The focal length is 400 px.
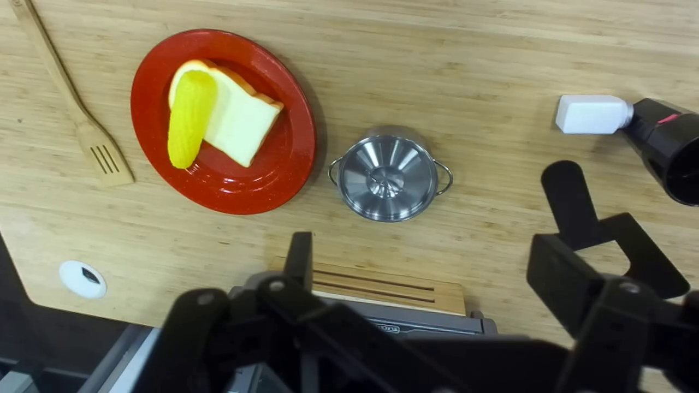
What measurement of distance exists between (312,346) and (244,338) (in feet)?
0.095

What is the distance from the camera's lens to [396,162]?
0.475 metres

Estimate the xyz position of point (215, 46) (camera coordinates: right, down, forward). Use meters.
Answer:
(-0.158, -0.180, 0.475)

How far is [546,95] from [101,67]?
566 millimetres

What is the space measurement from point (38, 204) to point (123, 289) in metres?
0.208

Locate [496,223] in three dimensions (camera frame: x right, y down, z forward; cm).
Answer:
(20.7, 3.5, 56.5)

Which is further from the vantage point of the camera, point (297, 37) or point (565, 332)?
point (565, 332)

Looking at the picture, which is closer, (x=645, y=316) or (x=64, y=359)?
(x=645, y=316)

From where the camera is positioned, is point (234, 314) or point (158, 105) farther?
point (158, 105)

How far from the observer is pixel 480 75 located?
0.465 metres

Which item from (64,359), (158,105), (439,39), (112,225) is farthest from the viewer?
(64,359)

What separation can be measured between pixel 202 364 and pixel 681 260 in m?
0.670

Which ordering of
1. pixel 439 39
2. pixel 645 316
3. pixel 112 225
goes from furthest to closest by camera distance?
pixel 112 225
pixel 439 39
pixel 645 316

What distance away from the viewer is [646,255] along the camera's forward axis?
501 millimetres

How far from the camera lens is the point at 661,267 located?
492 mm

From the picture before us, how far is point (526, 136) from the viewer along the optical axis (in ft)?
1.621

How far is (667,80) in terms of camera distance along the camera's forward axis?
1.437 feet

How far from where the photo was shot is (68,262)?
2.486 feet

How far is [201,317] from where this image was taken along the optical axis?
99 mm

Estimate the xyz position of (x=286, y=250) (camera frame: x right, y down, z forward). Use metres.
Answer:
(-0.103, 0.085, 0.657)

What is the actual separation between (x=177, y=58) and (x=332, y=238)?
1.076 ft

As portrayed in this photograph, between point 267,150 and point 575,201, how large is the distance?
0.412 m

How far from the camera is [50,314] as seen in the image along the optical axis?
248.5 cm
